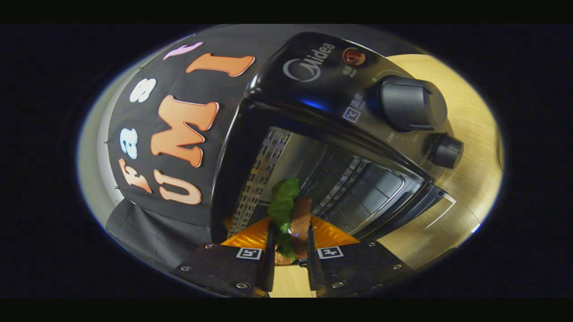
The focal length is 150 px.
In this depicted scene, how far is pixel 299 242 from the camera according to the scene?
0.354ft

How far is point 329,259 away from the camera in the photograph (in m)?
0.064

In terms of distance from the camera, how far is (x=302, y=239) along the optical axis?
107mm

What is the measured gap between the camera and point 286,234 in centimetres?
11.4

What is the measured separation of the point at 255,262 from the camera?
0.062 metres

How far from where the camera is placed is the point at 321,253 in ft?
0.232

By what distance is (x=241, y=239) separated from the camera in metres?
0.094

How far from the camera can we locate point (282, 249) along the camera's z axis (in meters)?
0.111

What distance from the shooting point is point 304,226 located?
0.109 meters
